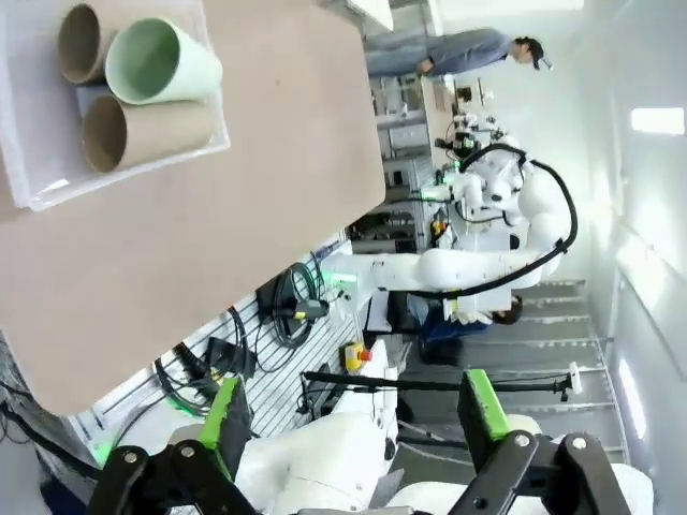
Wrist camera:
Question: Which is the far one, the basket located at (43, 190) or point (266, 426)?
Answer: Looks like point (266, 426).

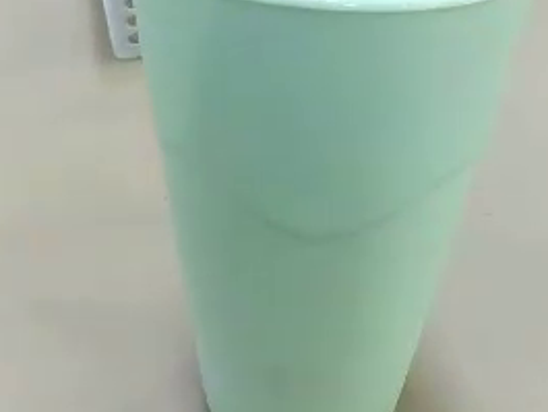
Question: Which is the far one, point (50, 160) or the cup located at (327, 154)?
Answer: Looks like point (50, 160).

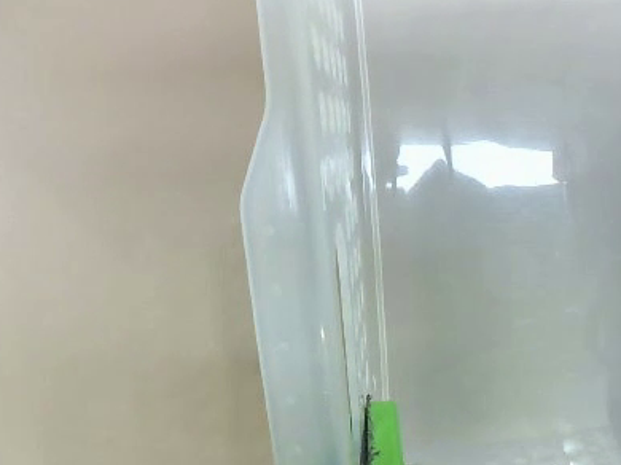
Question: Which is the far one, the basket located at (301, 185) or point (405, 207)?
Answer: Looks like point (405, 207).

